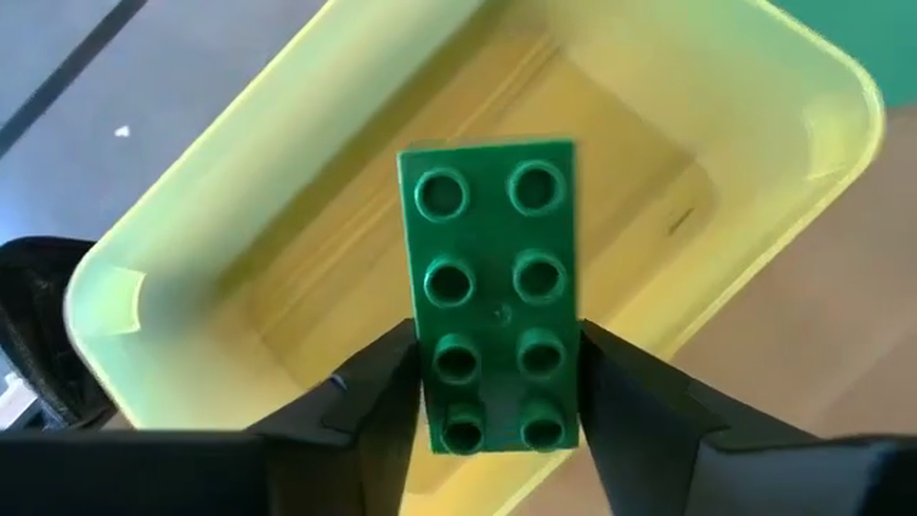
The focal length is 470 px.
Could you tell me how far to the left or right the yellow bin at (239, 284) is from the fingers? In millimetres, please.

Best guess: 98 millimetres to the left.

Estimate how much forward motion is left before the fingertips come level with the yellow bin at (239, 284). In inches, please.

Around 2.8 inches forward.

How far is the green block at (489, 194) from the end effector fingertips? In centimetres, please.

About 4.1 centimetres from the green block at (489, 194).

